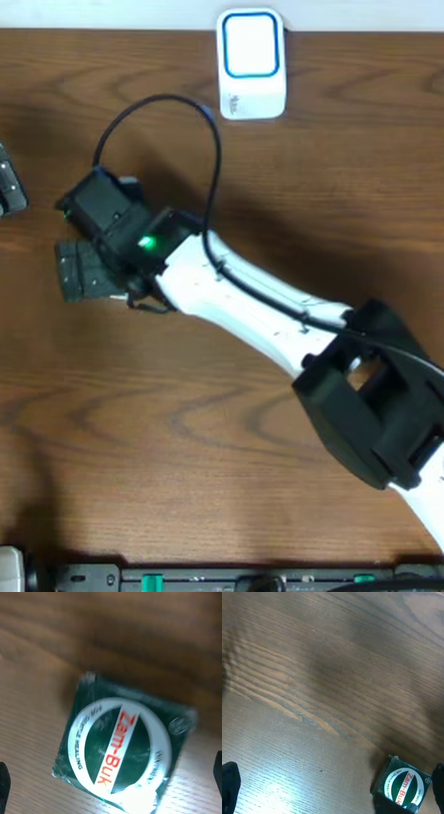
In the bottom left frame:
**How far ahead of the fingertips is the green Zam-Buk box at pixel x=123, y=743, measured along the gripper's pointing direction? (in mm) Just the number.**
14

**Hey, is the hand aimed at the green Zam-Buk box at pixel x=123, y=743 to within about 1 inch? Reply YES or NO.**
YES

